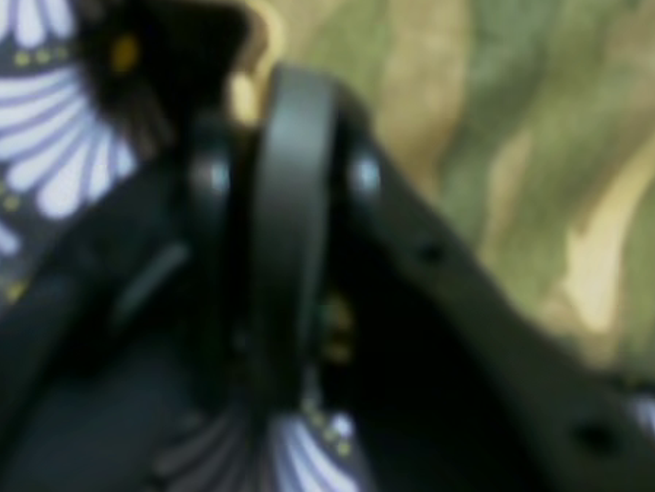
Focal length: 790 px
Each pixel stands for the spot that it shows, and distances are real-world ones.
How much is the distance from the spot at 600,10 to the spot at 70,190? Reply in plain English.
The distance from the spot at 600,10 to the spot at 70,190 is 3.2 in.
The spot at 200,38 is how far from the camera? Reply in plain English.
In camera coordinates, the spot at 200,38 has a depth of 4.2 in.
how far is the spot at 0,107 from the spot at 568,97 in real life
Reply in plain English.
The distance from the spot at 568,97 to the spot at 0,107 is 3.2 in.
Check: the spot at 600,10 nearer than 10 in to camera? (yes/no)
yes
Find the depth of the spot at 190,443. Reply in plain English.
The depth of the spot at 190,443 is 4.7 in.
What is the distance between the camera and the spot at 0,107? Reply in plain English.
The distance from the camera to the spot at 0,107 is 4.2 in.
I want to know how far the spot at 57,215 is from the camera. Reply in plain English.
The spot at 57,215 lies at roughly 4.4 in from the camera.
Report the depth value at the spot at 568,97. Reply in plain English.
From the lens, the spot at 568,97 is about 4.7 in away.
